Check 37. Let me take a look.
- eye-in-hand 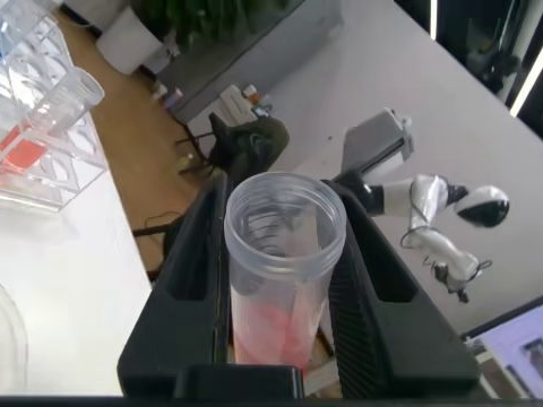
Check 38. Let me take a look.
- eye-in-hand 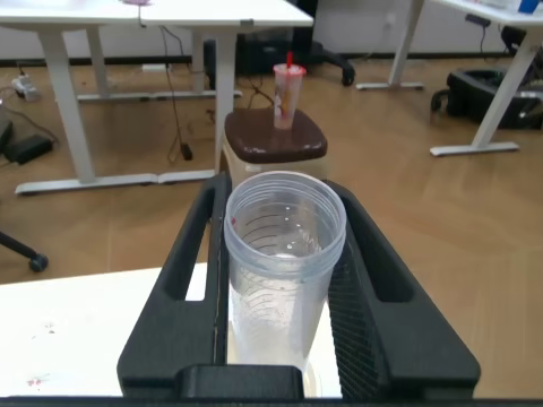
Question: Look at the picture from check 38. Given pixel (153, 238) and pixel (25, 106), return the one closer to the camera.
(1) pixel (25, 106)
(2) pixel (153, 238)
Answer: (2)

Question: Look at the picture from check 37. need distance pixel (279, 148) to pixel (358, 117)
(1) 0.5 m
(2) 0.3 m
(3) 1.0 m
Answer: (3)

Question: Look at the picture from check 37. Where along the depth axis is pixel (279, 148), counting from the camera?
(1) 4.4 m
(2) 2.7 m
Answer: (2)

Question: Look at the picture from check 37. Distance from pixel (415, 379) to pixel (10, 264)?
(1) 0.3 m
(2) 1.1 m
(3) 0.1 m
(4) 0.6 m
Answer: (1)

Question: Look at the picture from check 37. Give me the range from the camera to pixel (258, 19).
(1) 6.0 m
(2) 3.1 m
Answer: (2)

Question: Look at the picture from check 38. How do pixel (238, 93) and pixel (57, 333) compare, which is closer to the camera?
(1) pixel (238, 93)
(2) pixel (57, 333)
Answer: (2)

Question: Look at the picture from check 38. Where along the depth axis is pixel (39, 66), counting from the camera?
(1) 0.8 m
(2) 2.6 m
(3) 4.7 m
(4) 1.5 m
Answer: (2)

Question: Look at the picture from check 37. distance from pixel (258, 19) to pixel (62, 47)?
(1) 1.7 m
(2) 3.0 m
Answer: (2)

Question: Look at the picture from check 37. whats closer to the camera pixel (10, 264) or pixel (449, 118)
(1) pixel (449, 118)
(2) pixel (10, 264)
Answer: (2)

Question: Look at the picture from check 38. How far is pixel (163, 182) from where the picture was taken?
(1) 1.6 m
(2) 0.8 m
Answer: (1)

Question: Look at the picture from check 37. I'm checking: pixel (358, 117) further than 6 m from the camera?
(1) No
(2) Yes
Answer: (1)

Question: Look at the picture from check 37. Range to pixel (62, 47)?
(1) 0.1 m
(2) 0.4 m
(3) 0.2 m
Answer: (2)

